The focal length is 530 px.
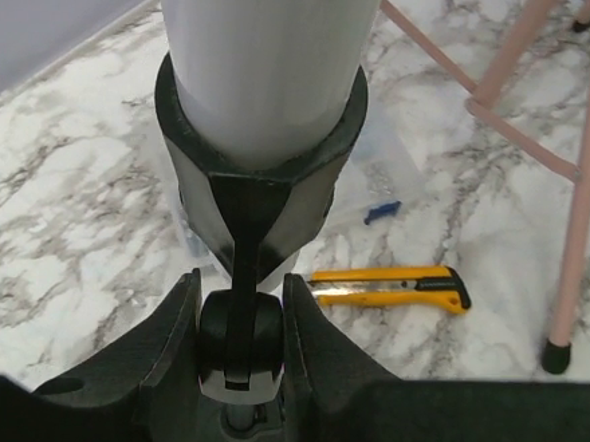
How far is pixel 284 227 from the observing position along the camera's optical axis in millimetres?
113

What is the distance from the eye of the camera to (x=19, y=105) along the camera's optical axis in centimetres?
48.3

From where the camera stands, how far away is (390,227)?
18.15 inches

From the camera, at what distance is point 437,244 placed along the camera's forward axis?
17.99 inches

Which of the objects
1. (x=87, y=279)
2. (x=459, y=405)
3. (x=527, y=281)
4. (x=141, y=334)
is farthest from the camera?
(x=527, y=281)

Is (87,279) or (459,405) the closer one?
(459,405)

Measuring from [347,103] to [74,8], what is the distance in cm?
50.4

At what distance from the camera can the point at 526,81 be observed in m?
0.561

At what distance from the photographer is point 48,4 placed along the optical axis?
48.3 cm

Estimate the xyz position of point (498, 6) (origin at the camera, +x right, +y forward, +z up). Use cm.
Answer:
(23.3, 61.3, 24.8)

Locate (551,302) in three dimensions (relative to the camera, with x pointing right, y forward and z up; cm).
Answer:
(21.1, 44.2, -6.7)

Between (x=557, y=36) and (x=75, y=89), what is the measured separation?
0.520 metres

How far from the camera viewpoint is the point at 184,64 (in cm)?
9.1

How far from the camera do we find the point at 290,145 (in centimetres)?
9.8

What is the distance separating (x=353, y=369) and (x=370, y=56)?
51.6 cm

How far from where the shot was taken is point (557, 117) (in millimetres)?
540

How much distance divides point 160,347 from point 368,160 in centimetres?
36.5

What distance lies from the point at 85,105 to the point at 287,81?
45.9cm

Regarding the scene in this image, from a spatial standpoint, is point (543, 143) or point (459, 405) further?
point (543, 143)

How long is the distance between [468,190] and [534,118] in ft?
0.397

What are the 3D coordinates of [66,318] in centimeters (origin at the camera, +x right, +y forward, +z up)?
(-17.6, 39.4, -7.5)

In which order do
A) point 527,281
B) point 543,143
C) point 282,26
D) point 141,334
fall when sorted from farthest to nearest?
point 543,143
point 527,281
point 141,334
point 282,26
